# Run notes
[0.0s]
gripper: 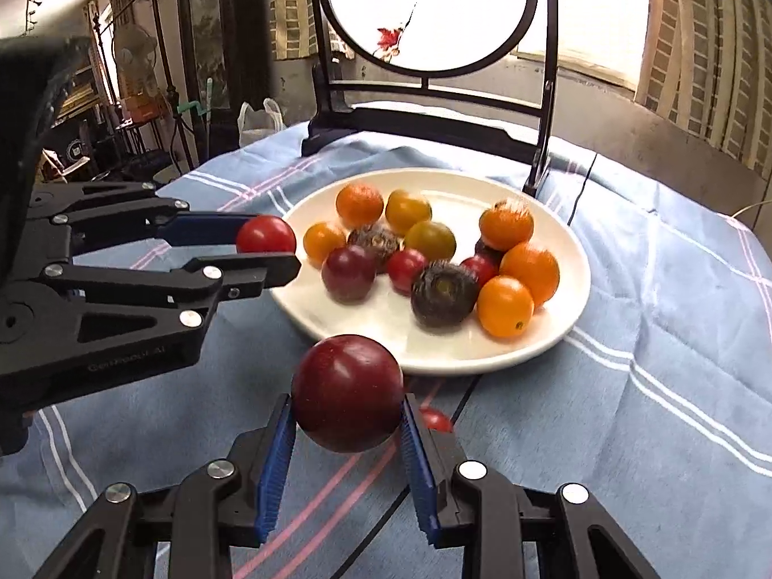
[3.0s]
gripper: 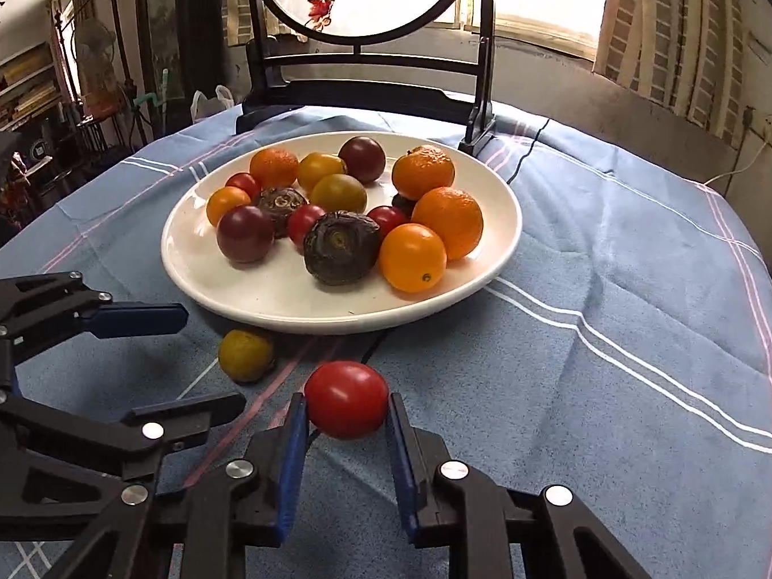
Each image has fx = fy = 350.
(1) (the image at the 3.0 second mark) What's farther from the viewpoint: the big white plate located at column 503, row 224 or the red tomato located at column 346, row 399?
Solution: The big white plate is more distant.
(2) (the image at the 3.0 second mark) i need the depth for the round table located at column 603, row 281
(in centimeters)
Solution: It's 21.2cm away.
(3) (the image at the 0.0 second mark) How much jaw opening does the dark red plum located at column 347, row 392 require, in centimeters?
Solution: Best guess: 3.7cm.
